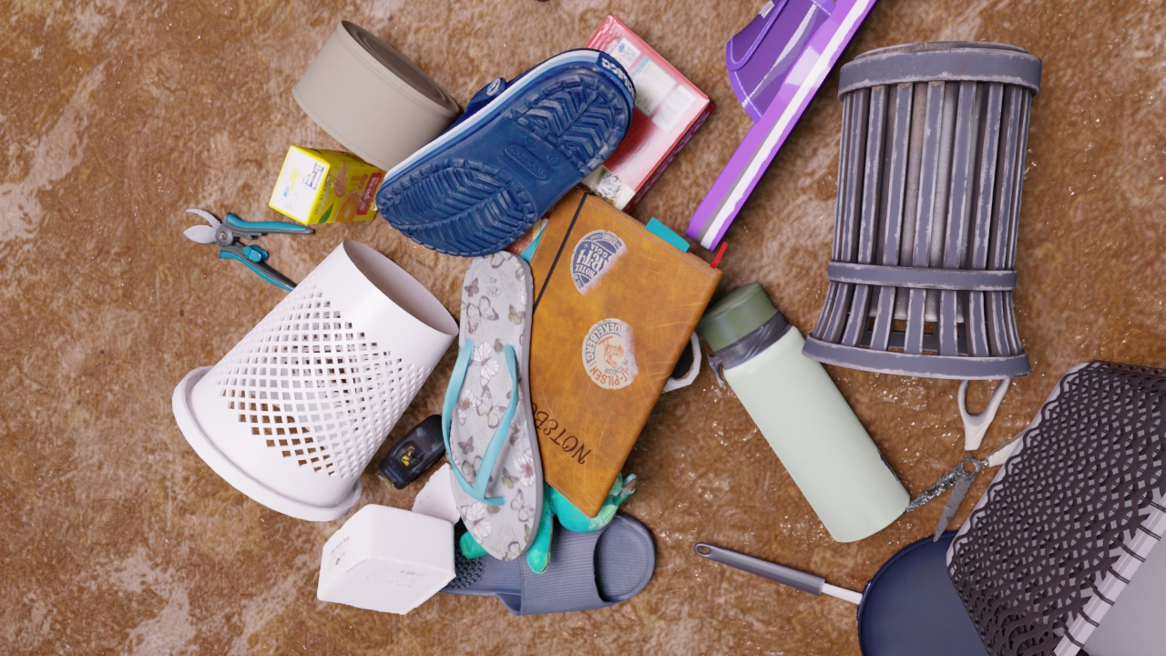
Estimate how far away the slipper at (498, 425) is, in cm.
72.0
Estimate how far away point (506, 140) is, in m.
0.632
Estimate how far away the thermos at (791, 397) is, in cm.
72.4
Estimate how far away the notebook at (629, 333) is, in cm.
70.2
